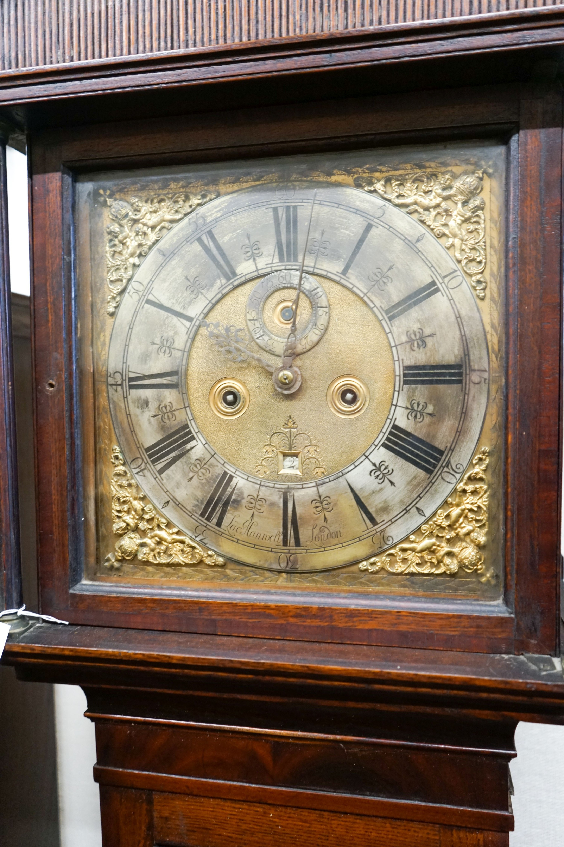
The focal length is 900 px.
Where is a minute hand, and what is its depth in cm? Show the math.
Pixel: (296, 301)
Opposite edges: (282, 365), (316, 189)
Span in pixels = √((316 − 282)² + (365 − 189)²) = 179 px
Actual span ≈ 13.4 cm
Depth = focal length × actual span ÷ span in pixels = 900 × 13.4 ÷ 179 = 67.4 cm
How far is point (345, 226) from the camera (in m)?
0.662
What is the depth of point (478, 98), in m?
0.632
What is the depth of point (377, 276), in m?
0.658
